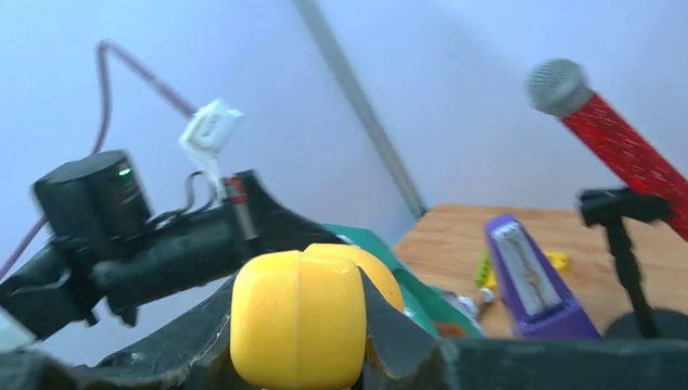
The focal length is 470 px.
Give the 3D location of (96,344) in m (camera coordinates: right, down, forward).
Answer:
(-0.427, 0.258, 0.771)

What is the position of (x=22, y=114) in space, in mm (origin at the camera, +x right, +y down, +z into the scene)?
(-501, -125, 704)

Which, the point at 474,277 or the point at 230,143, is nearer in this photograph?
the point at 474,277

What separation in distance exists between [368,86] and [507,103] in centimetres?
32.6

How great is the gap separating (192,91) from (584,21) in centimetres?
64.1

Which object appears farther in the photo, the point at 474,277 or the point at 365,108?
the point at 365,108

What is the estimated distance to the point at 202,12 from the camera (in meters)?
0.86

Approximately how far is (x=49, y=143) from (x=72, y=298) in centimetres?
49.7

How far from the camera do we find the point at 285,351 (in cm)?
7.9

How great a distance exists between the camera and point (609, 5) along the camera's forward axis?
61.3 centimetres

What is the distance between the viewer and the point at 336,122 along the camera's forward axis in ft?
3.42

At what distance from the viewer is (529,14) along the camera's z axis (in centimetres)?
69.0

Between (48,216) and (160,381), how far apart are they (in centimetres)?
32.9

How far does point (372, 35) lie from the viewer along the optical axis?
92.6 cm

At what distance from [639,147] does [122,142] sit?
0.74 meters

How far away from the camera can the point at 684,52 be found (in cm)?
58.9

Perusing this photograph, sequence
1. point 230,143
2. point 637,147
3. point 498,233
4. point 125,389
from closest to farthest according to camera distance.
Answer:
point 125,389
point 637,147
point 498,233
point 230,143

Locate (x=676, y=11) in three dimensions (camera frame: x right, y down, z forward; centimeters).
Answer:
(39.1, -21.5, 56.9)

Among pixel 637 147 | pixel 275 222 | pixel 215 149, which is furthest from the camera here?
pixel 637 147

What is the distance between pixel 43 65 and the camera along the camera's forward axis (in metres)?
0.72

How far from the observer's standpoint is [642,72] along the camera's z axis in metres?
0.63

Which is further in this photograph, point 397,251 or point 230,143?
point 397,251

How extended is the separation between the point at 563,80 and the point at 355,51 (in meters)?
0.63
